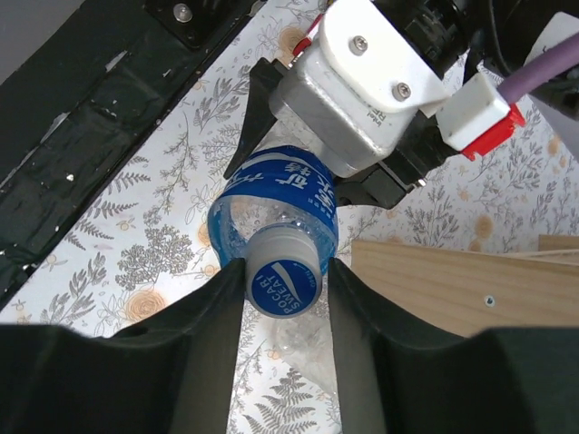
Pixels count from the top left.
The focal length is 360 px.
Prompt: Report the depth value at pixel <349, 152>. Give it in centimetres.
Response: approx. 11.9 cm

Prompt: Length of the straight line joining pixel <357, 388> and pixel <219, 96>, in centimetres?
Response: approx. 38.5 cm

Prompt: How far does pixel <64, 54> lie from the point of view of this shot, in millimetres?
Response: approx. 352 mm

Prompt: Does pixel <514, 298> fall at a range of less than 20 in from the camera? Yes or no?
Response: yes

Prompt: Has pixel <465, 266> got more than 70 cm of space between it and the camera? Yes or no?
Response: no

